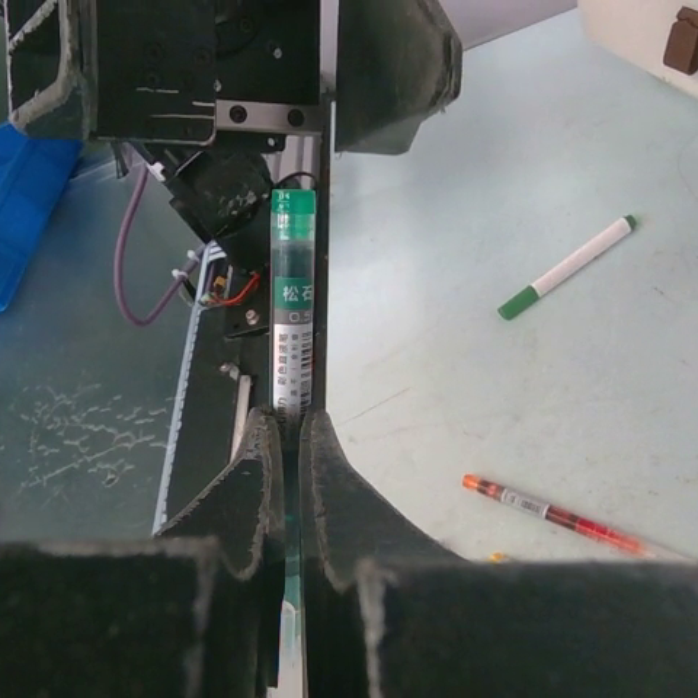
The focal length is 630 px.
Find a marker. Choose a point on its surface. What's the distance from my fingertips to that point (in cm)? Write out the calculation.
Where the fingertips would meet: pixel (293, 420), depth ≈ 14.9 cm
Marker: pixel (596, 246), depth ≈ 47.7 cm
Ahead = object depth − fingertip depth = 47.7 − 14.9 = 32.8 cm
Right of the fingertips ≈ 22.8 cm
Down from the fingertips ≈ -9.5 cm
Total distance = √(ahead² + right² + down²) = √(32.8² + 22.8² + (-9.5)²) = 41.1 cm
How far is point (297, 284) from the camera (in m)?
0.130
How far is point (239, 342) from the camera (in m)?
0.601
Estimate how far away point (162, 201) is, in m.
0.802
